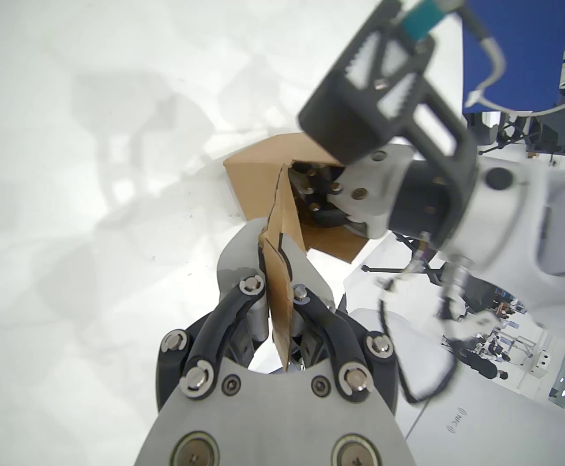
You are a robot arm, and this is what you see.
Q: If I'm looking through this camera, how far away is the carton at 253,175? In mm, please. No need to be exact. Use a full sentence.
A: The range from the camera to the carton at 253,175 is 179 mm.
Q: I'd like the distance from the camera to the point at 125,34. In mm, please. No need to be exact. Use a full sentence.
A: Seen from the camera, the point at 125,34 lies at a depth of 139 mm.
Q: Tell which is farther away: the point at 101,241 or the point at 262,96. Use a full sentence.
A: Of the point at 101,241 and the point at 262,96, the one farther from the camera is the point at 262,96.
Q: Give the depth of the point at 84,392 relative to the camera. In mm, please. No need to be exact. Use a full sentence.
A: Relative to the camera, the point at 84,392 sits at a depth of 201 mm.
Q: Say the depth of the point at 464,203. In mm, please. No need to be exact. Use a full sentence.
A: As far as I can tell, the point at 464,203 is 107 mm from the camera.
Q: Please compute the straight-line distance between the carton at 253,175 and the point at 225,47. In mm, please. No need to be exact. Use a full sentence.
A: The straight-line distance between the carton at 253,175 and the point at 225,47 is 119 mm.
Q: How far back from the point at 228,302 is the point at 225,47 along the optical axis? In mm, please. No need to be exact. Use a full sentence.
A: The point at 225,47 is more remote from the camera than the point at 228,302 by 97 mm.
Q: How far does the point at 228,302 sit from the point at 125,34? In mm, please. No need to be exact. Use a full sentence.
A: The vector from the point at 125,34 to the point at 228,302 has a length of 204 mm.
